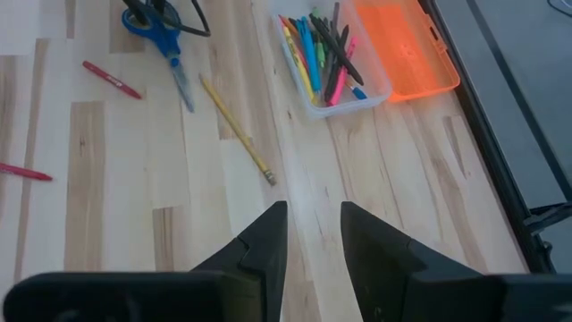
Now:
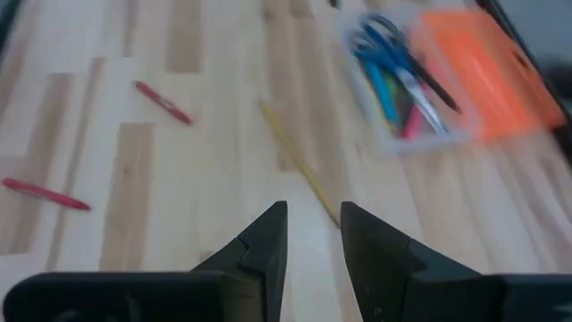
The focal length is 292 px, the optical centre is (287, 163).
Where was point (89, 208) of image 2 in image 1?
[52, 179]
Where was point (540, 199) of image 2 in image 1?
[439, 151]
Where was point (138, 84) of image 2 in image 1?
[85, 64]
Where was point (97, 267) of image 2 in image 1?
[65, 226]
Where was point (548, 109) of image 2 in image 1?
[450, 76]
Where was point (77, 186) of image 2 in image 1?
[36, 158]
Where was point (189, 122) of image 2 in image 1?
[138, 97]
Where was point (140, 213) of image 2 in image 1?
[98, 180]
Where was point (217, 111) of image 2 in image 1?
[162, 87]
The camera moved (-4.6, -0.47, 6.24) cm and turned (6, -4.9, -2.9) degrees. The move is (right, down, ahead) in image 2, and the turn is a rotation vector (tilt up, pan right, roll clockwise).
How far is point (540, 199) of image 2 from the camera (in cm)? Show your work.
Match in image 1: (439, 151)
Lens distortion: small
With the camera's turn undone = (439, 151) rotated by (-6, 4.9, 2.9) degrees = (472, 191)
Disparity in x = 472 − 540 = -68 px
Pixels from centre = 472 − 287 = 185 px
Depth = (focal length × move right − pixels from centre × move ahead) / disparity = (292 × (-4.6) − 185 × 6.24) / (-68) = (-1343.2 − 1154.4) / (-68) = -2497.6 / (-68) = 36.7 cm
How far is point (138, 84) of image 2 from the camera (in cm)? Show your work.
Match in image 1: (85, 64)
Lens distortion: small
With the camera's turn undone = (85, 64) rotated by (-6, 4.9, 2.9) degrees = (129, 93)
Disparity in x = 129 − 138 = -9 px, too small to triangulate
Estimated depth ≈ 35.3 cm
